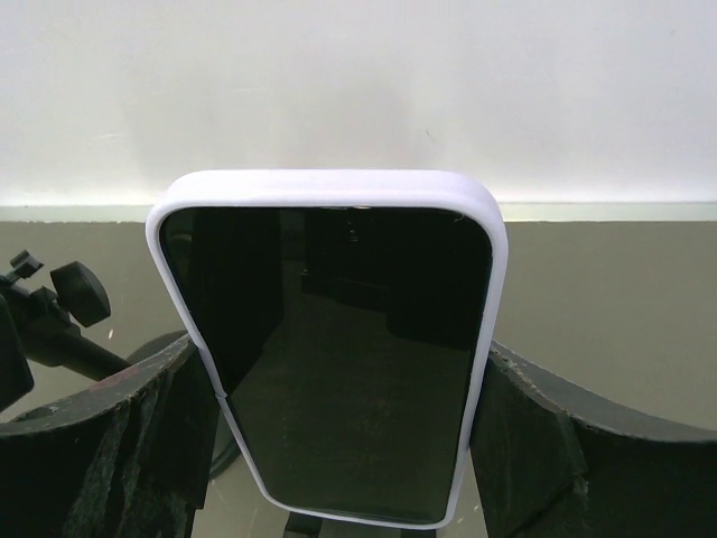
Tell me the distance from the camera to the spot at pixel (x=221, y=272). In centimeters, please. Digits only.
9.3
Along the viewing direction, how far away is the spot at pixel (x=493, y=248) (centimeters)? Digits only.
8.2
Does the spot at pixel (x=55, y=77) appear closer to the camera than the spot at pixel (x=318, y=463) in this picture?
No
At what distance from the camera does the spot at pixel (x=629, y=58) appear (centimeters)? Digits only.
28.5
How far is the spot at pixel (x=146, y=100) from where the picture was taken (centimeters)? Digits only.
35.1
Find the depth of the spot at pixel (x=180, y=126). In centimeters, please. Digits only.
36.8
